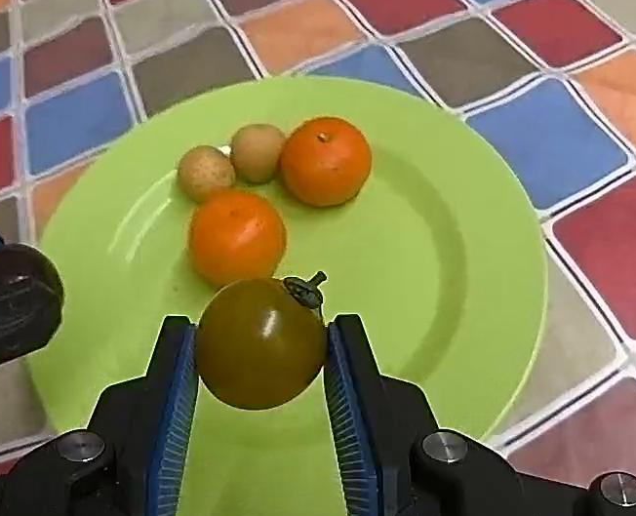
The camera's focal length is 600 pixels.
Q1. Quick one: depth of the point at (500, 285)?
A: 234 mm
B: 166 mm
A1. A

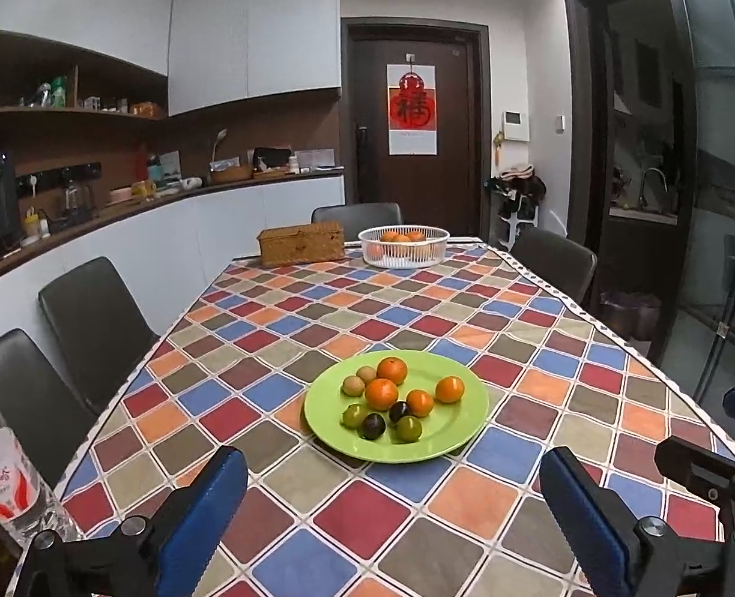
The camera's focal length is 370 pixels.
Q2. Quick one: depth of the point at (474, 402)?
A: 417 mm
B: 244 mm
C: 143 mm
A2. A

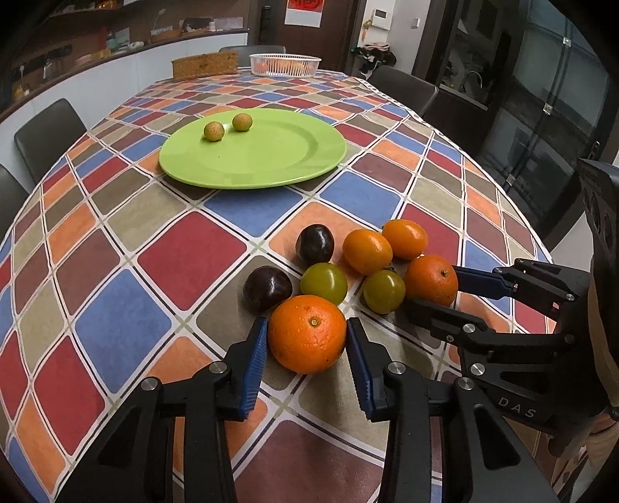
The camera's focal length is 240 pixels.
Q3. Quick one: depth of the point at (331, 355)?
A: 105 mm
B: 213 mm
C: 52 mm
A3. A

